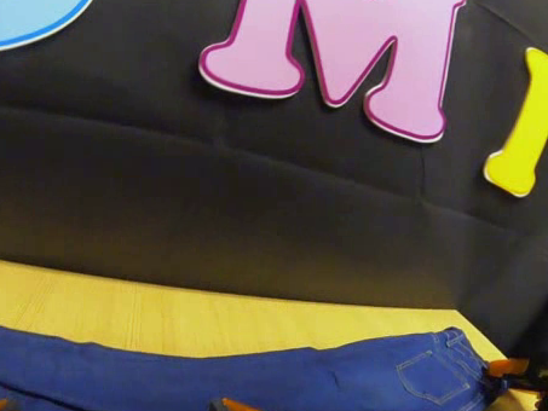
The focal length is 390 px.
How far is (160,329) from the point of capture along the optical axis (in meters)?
0.44

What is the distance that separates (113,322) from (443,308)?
64.7 cm

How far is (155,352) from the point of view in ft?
1.30

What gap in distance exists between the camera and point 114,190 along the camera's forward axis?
426 millimetres

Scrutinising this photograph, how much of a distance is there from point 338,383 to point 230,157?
32.7 cm

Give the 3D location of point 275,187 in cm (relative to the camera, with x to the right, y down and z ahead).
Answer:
(0.2, -2.4, 47.0)

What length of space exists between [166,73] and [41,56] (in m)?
0.13

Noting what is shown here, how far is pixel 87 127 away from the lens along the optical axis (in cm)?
37.0

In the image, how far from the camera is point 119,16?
0.32 meters

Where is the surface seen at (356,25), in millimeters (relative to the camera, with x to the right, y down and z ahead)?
(107, -212, 374)

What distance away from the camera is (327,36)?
14.73 inches

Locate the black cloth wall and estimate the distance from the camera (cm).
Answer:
(122, 166), 40.9 cm

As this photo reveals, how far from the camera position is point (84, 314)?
42.1cm

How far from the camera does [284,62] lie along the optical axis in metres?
0.38

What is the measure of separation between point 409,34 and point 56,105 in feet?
1.33

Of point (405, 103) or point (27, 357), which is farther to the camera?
point (405, 103)

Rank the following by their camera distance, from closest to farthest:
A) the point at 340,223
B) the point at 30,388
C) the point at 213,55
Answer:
the point at 30,388
the point at 213,55
the point at 340,223

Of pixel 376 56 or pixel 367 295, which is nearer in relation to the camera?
pixel 376 56
